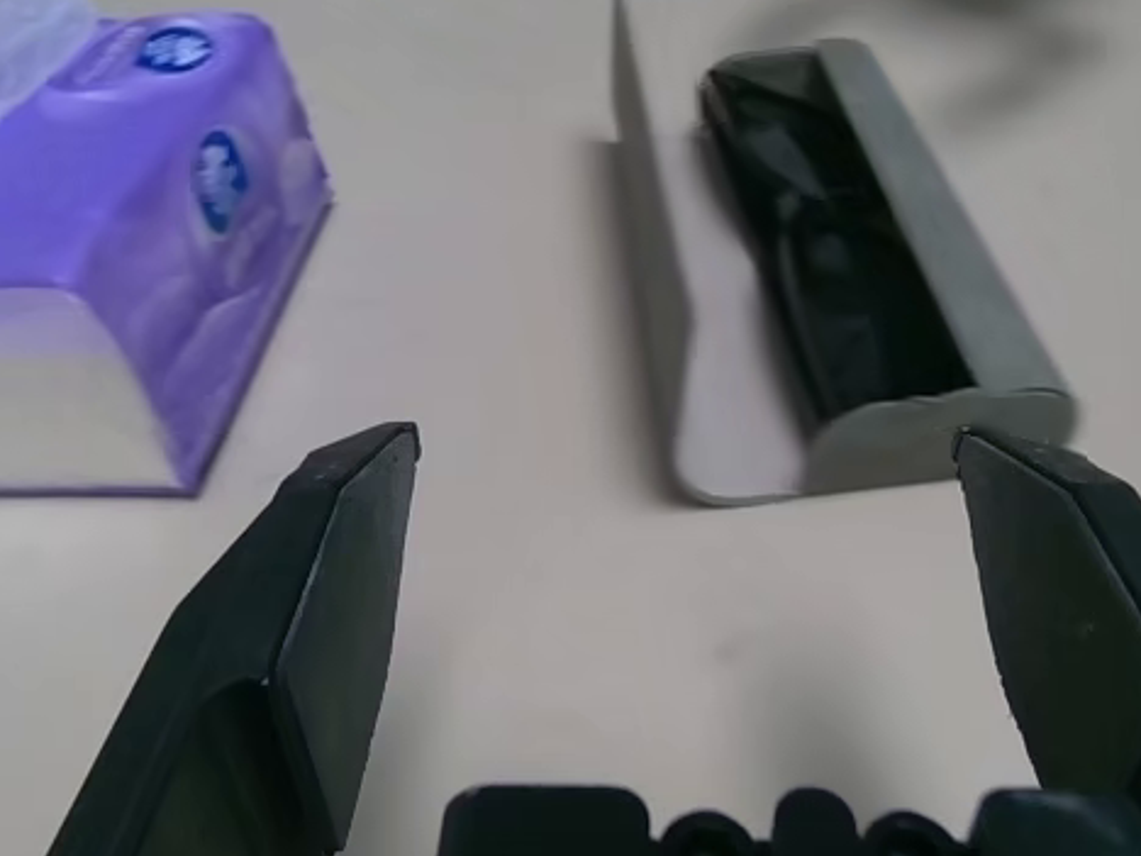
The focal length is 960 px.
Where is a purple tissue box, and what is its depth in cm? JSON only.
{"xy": [59, 325], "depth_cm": 18.5}
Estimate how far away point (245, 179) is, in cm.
24.1
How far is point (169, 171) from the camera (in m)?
0.212
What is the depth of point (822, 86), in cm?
27.8
